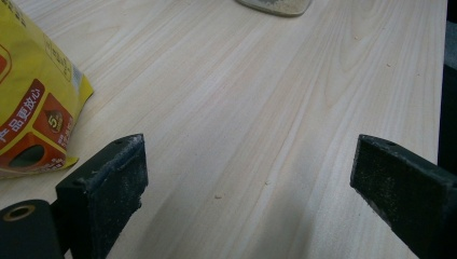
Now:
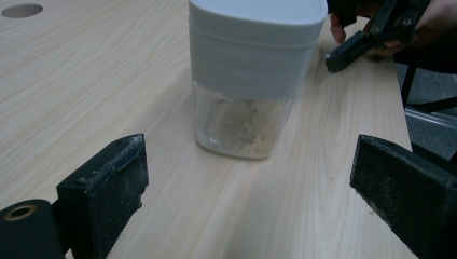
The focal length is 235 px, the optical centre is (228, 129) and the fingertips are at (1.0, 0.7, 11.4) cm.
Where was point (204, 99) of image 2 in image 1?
out of view
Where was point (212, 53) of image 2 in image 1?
out of view
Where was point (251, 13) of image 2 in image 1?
out of view
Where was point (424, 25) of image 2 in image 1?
out of view
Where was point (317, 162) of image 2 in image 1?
[344, 26]
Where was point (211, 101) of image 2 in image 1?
out of view
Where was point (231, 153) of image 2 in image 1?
[262, 5]
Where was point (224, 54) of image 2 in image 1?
out of view
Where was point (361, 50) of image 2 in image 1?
out of view
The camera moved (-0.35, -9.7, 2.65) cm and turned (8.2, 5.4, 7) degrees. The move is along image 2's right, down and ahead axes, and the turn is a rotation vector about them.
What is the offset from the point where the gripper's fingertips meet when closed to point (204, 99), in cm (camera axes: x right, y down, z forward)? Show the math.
Match in image 1: out of view, so can't triangulate
Depth by eye ≈ 15.6 cm
Right of the camera = (x - centre x) · depth / focal length = (204 - 228) · 15.6 / 235 = -1.6 cm
Down from the camera = (y - centre y) · depth / focal length = (99 - 129) · 15.6 / 235 = -2.0 cm
Offset = (right, down, depth) - fingertips = (-1.6, -2.0, 15.6) - (1.0, 0.7, 11.4) = (-2.6, -2.7, 4.2) cm
Would the fingertips close on that exact spot? no
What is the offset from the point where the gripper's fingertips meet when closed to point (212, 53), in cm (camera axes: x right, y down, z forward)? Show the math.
Match in image 1: out of view, so can't triangulate
Depth by eye ≈ 12.4 cm
Right of the camera = (x - centre x) · depth / focal length = (212 - 228) · 12.4 / 235 = -0.8 cm
Down from the camera = (y - centre y) · depth / focal length = (53 - 129) · 12.4 / 235 = -4.0 cm
Offset = (right, down, depth) - fingertips = (-0.8, -4.0, 12.4) - (1.0, 0.7, 11.4) = (-1.8, -4.7, 1.0) cm
Would the fingertips close on that exact spot? no
